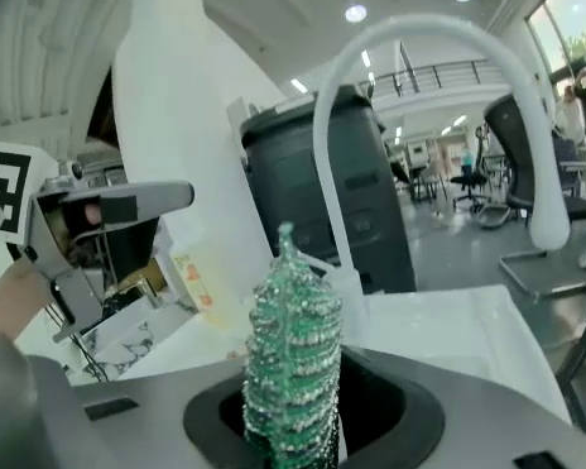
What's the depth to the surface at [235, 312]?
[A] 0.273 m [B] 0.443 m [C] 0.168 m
[B]
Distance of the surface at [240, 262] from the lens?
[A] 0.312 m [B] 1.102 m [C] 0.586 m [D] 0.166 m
[C]
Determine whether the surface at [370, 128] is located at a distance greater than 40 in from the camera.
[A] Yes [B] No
[B]
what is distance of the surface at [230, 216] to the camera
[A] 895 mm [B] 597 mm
[B]
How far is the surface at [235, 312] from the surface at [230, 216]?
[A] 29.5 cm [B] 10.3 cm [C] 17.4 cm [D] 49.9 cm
[A]
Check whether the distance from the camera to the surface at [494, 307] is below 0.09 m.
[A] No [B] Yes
[A]
